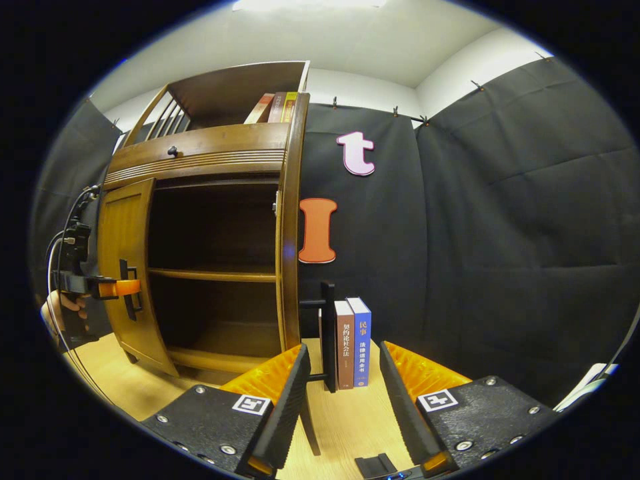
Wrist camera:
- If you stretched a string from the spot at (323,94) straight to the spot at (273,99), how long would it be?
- It comes to 129.6 centimeters.
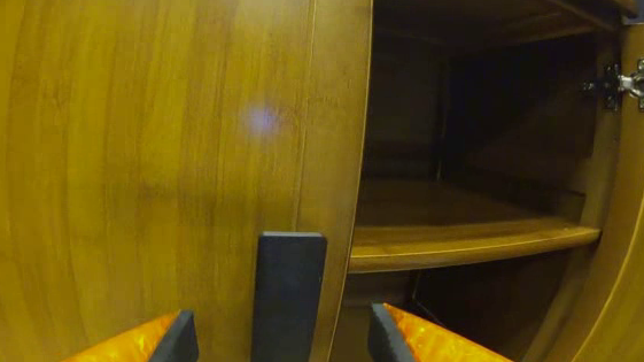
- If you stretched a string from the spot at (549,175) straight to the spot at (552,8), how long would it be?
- It comes to 19.7 centimeters.
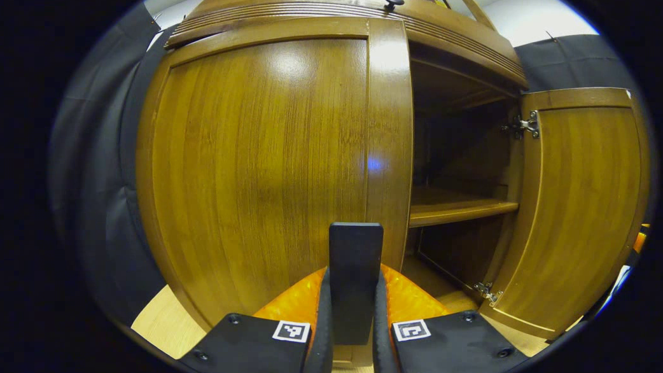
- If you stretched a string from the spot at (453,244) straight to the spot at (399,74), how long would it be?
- It comes to 48.4 centimeters.
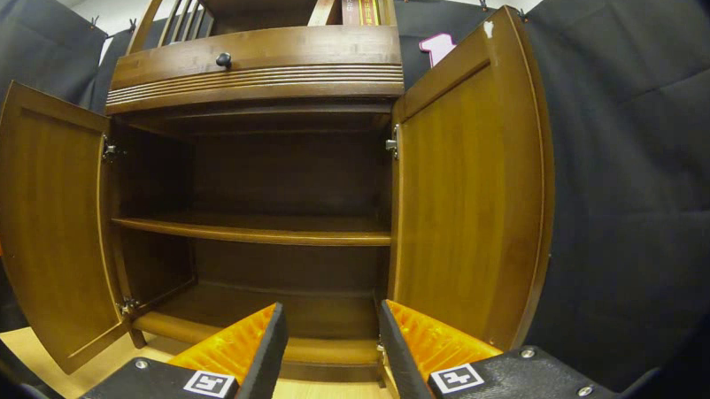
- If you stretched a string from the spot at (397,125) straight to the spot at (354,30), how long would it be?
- It comes to 19.9 centimeters.
